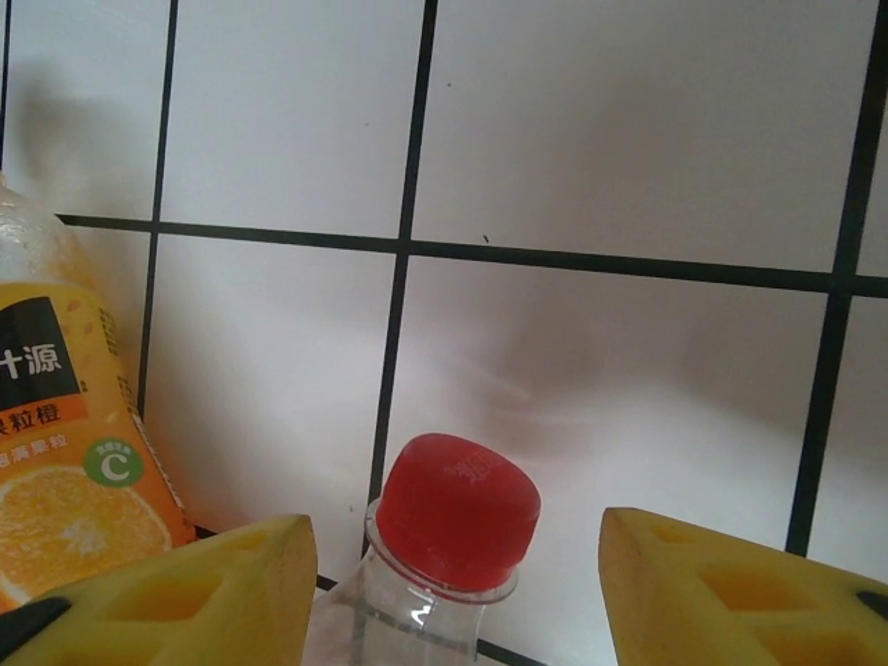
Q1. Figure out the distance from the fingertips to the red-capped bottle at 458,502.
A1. 0.7 cm.

